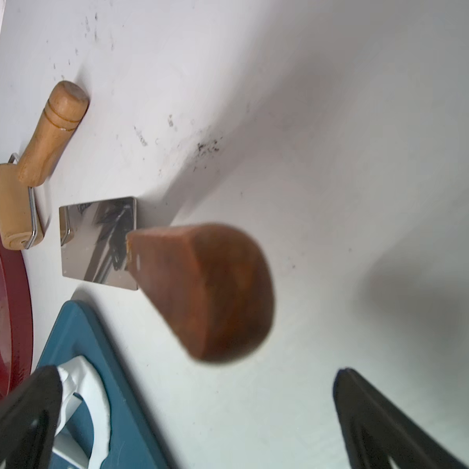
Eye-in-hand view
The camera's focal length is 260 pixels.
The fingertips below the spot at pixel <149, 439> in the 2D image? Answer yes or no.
No
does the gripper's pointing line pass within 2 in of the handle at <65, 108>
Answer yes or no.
No
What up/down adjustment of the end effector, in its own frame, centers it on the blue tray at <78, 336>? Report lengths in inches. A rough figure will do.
5 in down
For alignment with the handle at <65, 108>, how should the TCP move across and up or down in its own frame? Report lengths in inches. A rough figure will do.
5 in to the left and 3 in up
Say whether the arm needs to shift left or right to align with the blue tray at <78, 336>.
Left
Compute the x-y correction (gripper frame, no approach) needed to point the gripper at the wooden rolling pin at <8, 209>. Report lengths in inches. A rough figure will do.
9 in to the left and 1 in down
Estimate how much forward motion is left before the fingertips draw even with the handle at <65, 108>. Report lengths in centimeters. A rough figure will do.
19 cm
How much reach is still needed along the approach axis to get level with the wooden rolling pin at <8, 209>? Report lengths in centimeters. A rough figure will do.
21 cm
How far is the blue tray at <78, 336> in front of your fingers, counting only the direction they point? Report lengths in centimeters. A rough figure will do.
13 cm
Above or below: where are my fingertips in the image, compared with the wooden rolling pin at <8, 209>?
Below
